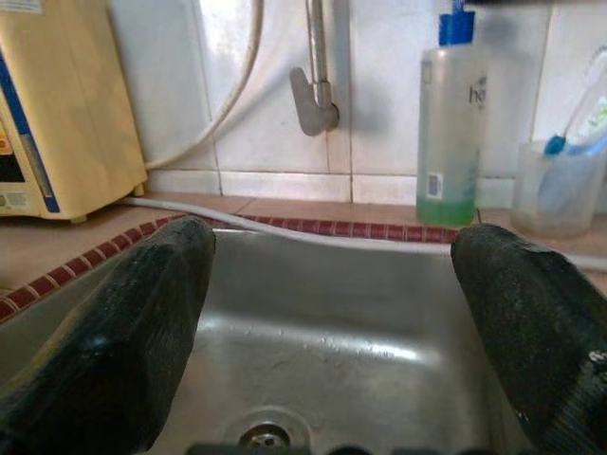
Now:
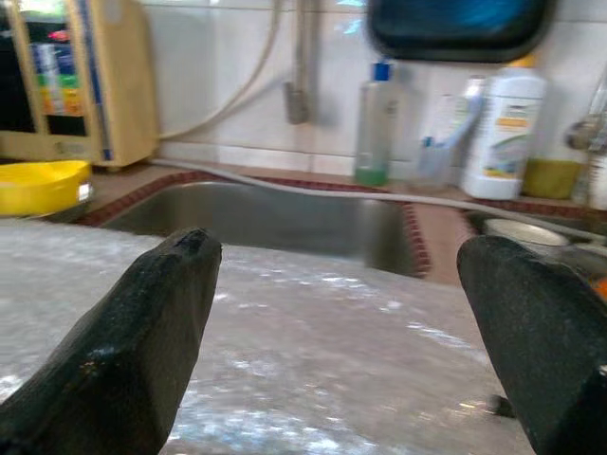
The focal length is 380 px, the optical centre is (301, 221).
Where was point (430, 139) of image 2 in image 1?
[555, 140]
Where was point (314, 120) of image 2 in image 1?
[349, 124]
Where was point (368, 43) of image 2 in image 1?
out of view
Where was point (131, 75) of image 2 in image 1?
[78, 88]
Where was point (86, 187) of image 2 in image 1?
out of view
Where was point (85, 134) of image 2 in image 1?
[23, 178]
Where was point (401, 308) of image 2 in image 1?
out of view
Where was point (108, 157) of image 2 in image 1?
[55, 207]
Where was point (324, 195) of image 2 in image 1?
[367, 247]
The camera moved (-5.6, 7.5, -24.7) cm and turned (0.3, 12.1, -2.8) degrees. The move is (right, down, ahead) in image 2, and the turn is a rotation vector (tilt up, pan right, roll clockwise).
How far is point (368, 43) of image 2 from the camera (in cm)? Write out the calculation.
Same point in image 1: out of view, so can't triangulate
Depth by eye ≈ 64.3 cm
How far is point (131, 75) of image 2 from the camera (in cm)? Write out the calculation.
Same point in image 1: (78, 88)
Lens distortion: small
With the camera's turn undone = (78, 88) rotated by (-0.3, -12.1, 2.8) degrees = (-38, 54)
Shift in x = -38 − 131 = -169 px
Pixels from centre = -38 − 301 = -339 px
Depth = (focal length × move right − pixels from centre × move ahead) ÷ shift = (380 × (-5.6) − (-339) × (-24.7)) ÷ (-169) = (-2128 − 8373.3) ÷ (-169) = -10501.3 ÷ (-169) = 62.1 cm
